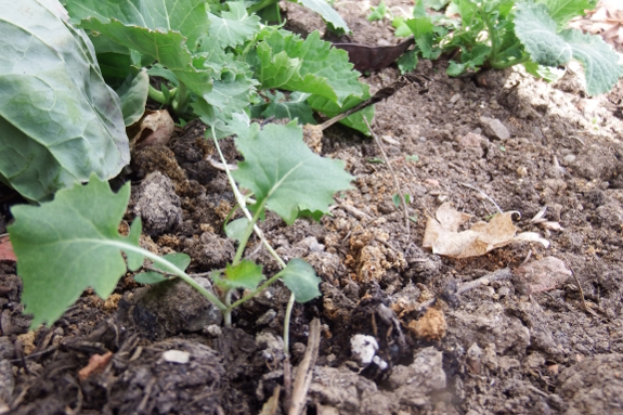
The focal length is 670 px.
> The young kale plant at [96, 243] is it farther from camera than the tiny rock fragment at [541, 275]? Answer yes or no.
no
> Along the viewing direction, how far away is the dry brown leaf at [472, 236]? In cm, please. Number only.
32.1
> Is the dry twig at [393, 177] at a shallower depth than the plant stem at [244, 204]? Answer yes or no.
no
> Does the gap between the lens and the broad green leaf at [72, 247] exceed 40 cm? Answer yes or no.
no
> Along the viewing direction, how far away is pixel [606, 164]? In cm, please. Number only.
39.2
